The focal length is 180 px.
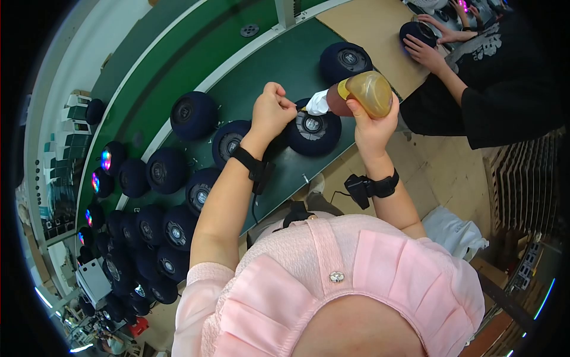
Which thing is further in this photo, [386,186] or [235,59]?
[235,59]

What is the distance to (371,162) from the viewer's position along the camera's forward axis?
0.29m

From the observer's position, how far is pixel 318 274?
179mm

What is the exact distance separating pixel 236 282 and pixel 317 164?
37.1cm

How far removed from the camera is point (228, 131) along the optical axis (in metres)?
0.38

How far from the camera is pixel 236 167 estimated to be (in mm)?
290

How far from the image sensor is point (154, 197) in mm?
501

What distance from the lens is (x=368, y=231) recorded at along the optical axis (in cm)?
20.2

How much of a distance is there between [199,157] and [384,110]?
0.48 meters

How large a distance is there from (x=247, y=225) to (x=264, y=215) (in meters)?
0.06

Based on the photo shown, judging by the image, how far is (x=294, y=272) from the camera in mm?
174

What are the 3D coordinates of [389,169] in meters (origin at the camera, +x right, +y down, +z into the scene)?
(0.168, -0.019, 0.289)

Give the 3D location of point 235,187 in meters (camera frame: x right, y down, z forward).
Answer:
(-0.092, 0.012, 0.284)

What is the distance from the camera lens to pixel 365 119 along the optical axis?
0.24 metres

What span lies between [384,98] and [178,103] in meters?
0.46

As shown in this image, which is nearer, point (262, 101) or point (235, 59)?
point (262, 101)

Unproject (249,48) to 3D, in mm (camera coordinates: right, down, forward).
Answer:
(-132, -399, 434)

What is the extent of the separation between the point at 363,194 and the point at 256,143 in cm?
21.6

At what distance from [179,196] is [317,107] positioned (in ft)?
1.56

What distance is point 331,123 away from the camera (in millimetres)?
391
